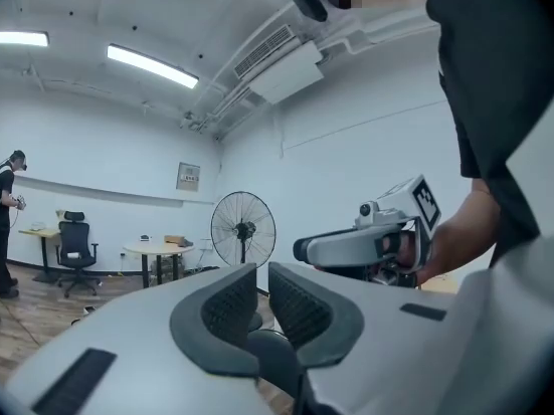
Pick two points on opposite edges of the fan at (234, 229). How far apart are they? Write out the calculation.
Physical size ≈ 65.1 cm
Endpoints: (211, 229), (274, 229)
Apparent size = 274 − 211 = 63 px
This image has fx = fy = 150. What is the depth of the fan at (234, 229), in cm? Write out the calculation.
Depth = focal length × physical size ÷ apparent size = 150 × 65.1 ÷ 63 = 155.0 cm
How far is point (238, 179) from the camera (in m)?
2.959
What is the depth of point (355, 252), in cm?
10.9
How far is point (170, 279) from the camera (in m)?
2.161
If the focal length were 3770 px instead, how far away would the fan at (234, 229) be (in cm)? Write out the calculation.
Depth = focal length × physical size ÷ apparent size = 3770 × 65.1 ÷ 63 = 3895.7 cm
